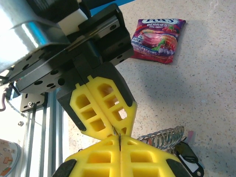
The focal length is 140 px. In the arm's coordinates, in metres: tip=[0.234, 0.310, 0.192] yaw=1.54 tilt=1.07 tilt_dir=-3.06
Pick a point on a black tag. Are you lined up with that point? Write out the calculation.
Black tag: at (188, 158)
Spot straight below the gripper: (141, 170)
Offset right in the image ≈ 0.077 m
Offset up in the image ≈ 0.014 m
Image right, in the arm's axes = (cos(yaw), sin(yaw)) = (cos(1.54), sin(1.54)) = (0.031, 1.000)
Image up, in the arm's axes = (-sin(yaw), cos(yaw)) = (-1.000, 0.031)
Move = offset right * image right + offset up * image up = 0.077 * (0.031, 1.000) + 0.014 * (-1.000, 0.031) = (-0.012, 0.077) m
Goal = tip + move = (0.234, 0.310) + (-0.012, 0.077) = (0.222, 0.387) m
Length of the move = sqrt((-0.012)^2 + 0.077^2) = 0.078 m
Lined up (within 0.02 m)? 0.078 >= 0.02, so no
